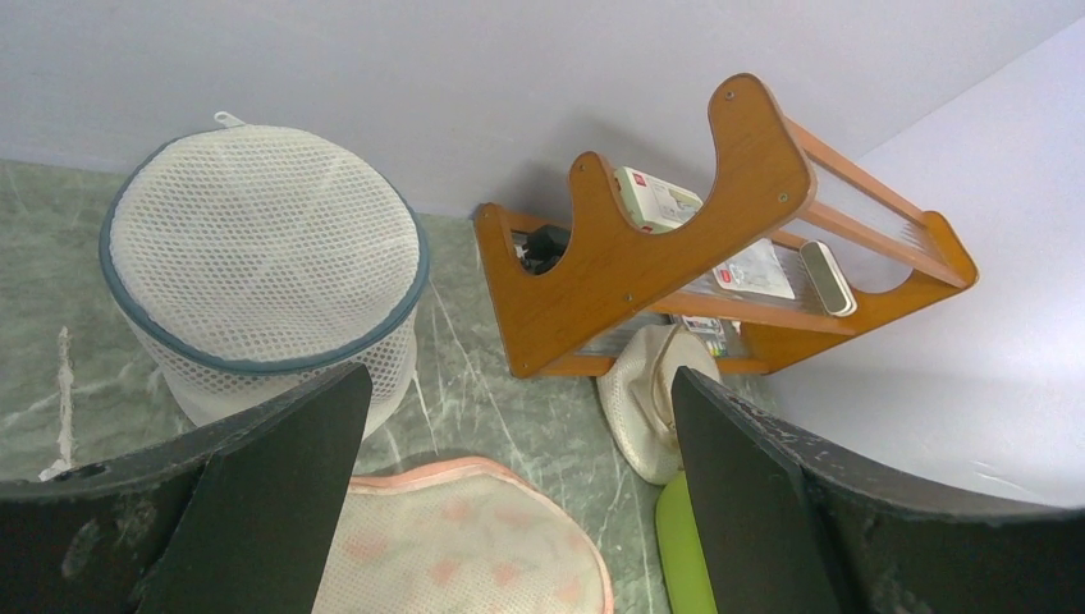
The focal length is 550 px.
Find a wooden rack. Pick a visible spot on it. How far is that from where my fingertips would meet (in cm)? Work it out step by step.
Where the fingertips would meet: at (518, 375), depth ~ 14.9 cm
Wooden rack: at (608, 282), depth ~ 44.0 cm
Forward = object depth - fingertip depth = 44.0 - 14.9 = 29.1 cm
Right of the fingertips ~ 6.0 cm
Down from the fingertips ~ -4.0 cm
Distance = sqrt(forward**2 + right**2 + down**2) = sqrt(29.1**2 + 6.0**2 + (-4.0)**2) = 30.0 cm
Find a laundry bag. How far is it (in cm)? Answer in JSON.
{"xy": [265, 255], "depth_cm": 30.3}
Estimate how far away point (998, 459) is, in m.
0.693
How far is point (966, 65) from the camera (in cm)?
66.3
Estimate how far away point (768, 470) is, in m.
0.086
